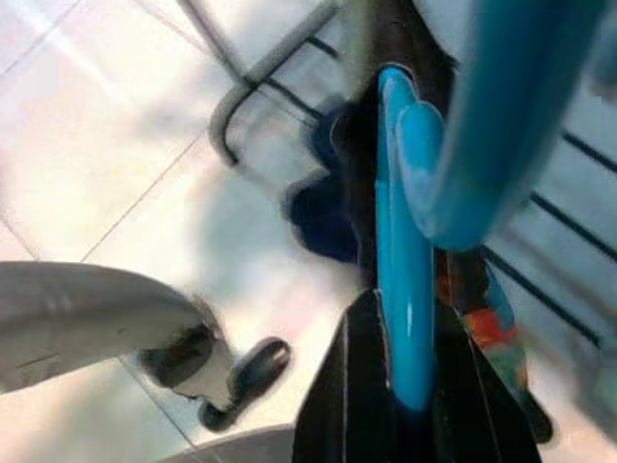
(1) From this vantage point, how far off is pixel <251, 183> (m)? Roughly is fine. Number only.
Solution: 0.95
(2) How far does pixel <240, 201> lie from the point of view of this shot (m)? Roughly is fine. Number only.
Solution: 0.94
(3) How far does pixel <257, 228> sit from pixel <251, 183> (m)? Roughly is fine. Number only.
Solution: 0.09
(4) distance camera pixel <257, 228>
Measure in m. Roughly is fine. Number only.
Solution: 0.91
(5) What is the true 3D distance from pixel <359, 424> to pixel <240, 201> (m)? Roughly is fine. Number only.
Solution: 0.89
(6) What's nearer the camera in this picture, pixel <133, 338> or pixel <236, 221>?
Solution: pixel <133, 338>
